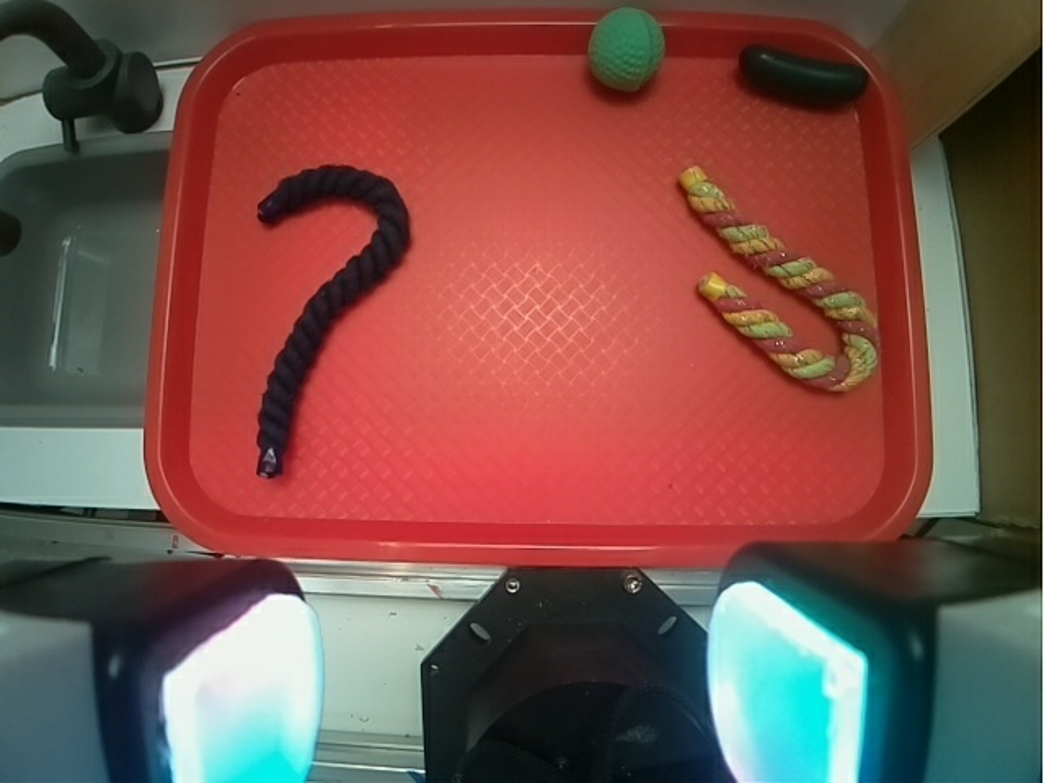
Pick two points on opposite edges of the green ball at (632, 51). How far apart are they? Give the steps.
Physical span ≈ 3.9 cm
Opposite edges: (592, 32), (658, 64)
Apparent span = √((658 − 592)² + (64 − 32)²) = 73 px
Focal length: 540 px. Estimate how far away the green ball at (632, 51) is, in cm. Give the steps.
Depth = focal length × physical span ÷ apparent span = 540 × 3.9 ÷ 73 = 28.8 cm
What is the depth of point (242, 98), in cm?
30.8
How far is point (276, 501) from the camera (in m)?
0.289
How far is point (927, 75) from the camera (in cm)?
26.5
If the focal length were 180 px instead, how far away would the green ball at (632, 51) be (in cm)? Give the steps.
Depth = focal length × physical span ÷ apparent span = 180 × 3.9 ÷ 73 = 9.6 cm
